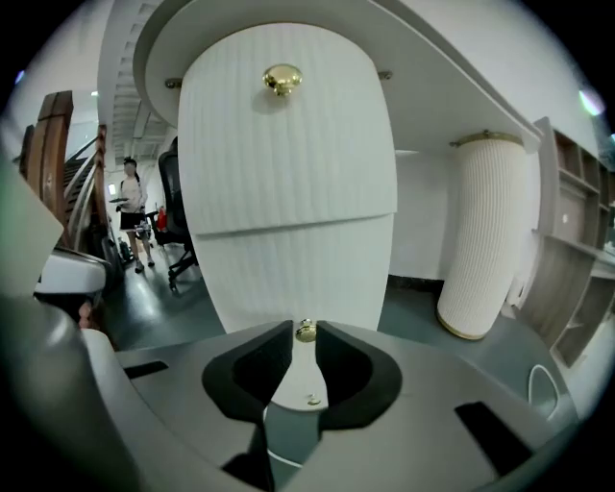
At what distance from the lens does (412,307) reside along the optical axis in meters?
0.578

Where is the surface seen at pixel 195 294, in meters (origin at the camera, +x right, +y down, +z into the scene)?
(-0.752, 0.310, 0.827)

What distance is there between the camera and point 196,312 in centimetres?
67.1

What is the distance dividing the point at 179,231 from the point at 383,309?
1412 millimetres

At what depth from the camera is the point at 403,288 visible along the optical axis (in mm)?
713

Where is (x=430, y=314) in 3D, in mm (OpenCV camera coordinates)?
(567, 299, 507)

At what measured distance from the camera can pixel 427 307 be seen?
0.546 m

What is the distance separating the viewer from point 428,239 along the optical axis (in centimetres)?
61.2

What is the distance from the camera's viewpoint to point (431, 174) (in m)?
0.514

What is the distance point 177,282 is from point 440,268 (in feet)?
6.110

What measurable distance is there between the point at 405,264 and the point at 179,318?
4.322ft

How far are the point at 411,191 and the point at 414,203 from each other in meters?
0.058

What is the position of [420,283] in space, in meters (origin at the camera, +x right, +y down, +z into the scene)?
(0.639, 0.194, 0.673)

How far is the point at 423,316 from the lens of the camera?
20.09 inches

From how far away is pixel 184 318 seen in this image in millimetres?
631

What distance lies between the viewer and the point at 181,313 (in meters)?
0.662
